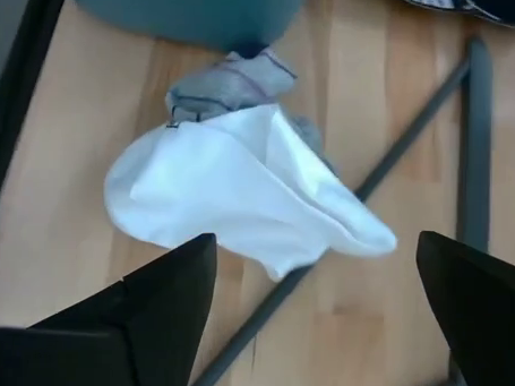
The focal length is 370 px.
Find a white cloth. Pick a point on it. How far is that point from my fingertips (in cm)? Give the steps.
Where the fingertips would meet: pixel (328, 255), depth ≈ 10.9 cm
White cloth: pixel (223, 176), depth ≈ 19.5 cm
Ahead = object depth - fingertip depth = 19.5 - 10.9 = 8.6 cm
Right of the fingertips ≈ -4.7 cm
Down from the fingertips ≈ -2.7 cm
Straight-line distance = √(ahead² + right² + down²) = √(8.6² + (-4.7)² + (-2.7)²) = 10.2 cm
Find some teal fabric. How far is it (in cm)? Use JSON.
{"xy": [231, 19], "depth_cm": 21.7}
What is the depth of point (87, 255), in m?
0.200
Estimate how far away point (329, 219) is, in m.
0.189
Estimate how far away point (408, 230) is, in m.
0.243
